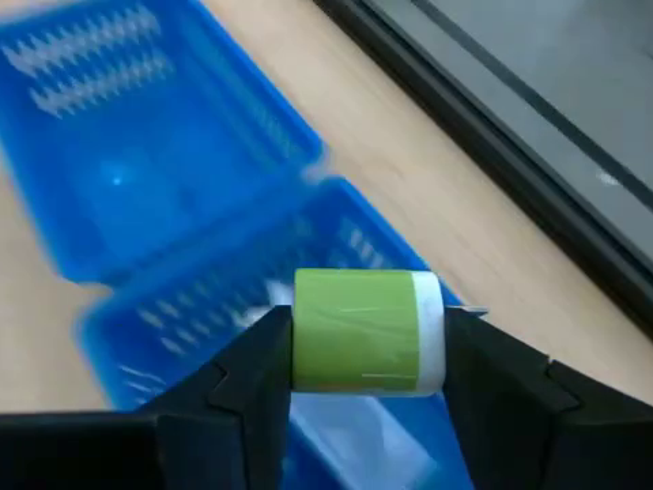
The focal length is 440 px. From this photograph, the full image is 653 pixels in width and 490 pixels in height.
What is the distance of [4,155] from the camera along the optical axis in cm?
17.2

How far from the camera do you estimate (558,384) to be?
0.067 m

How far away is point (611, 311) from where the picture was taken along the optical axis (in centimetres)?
22.8

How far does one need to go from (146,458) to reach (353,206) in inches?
5.72

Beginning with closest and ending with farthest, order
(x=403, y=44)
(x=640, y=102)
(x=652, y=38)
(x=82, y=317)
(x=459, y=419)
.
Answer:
(x=459, y=419)
(x=82, y=317)
(x=403, y=44)
(x=640, y=102)
(x=652, y=38)

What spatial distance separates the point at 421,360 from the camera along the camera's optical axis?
9.9 centimetres

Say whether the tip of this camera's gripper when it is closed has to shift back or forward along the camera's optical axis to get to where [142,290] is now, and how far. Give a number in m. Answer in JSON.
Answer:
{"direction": "forward", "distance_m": 0.039}

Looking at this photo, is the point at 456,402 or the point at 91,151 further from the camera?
the point at 91,151

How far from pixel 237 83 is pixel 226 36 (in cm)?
2.2

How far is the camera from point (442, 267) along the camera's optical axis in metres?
0.230

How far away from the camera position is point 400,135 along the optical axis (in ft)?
0.892

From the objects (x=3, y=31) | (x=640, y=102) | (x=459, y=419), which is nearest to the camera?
(x=459, y=419)

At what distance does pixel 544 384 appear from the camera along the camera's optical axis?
6.7 centimetres

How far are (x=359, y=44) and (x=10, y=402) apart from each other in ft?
0.937

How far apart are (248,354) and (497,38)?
5.697 ft

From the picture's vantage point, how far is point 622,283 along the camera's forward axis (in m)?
0.223

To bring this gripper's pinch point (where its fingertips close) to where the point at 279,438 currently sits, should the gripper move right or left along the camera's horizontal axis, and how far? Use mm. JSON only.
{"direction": "left", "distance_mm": 18}

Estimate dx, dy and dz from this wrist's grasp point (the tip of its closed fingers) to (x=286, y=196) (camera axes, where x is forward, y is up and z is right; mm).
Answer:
(62, 38, -25)

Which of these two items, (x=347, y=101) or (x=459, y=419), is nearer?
(x=459, y=419)

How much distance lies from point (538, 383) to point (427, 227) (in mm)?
178

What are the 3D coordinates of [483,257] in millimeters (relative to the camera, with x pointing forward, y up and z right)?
(236, -7, 84)

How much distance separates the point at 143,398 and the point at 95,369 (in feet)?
0.067

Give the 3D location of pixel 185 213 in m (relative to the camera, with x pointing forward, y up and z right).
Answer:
(0.229, 0.017, -0.073)

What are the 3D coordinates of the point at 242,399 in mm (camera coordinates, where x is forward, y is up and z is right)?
(61, -22, -12)

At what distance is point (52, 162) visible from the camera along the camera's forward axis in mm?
231

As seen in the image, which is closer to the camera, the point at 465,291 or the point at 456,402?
the point at 456,402

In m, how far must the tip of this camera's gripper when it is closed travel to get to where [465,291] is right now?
0.131
